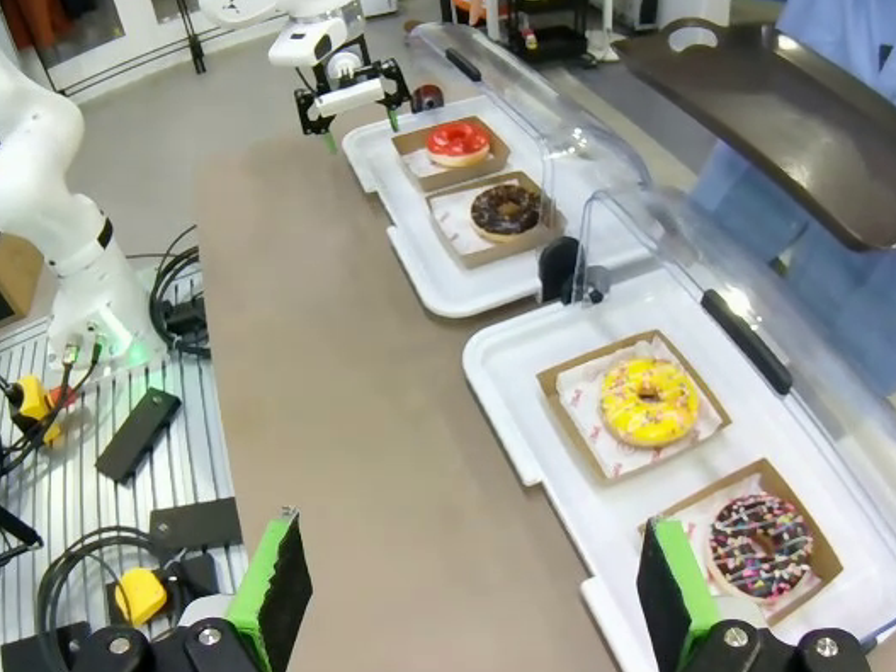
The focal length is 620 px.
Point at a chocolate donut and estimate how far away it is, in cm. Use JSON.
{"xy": [504, 210], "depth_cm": 75.1}
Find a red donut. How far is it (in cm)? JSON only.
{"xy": [456, 145], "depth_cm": 85.4}
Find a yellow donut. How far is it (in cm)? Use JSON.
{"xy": [648, 397], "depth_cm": 55.1}
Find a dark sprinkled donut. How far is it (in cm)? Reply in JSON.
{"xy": [762, 541], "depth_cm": 43.9}
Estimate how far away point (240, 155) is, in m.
0.982
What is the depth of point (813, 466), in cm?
50.8
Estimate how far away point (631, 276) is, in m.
0.664
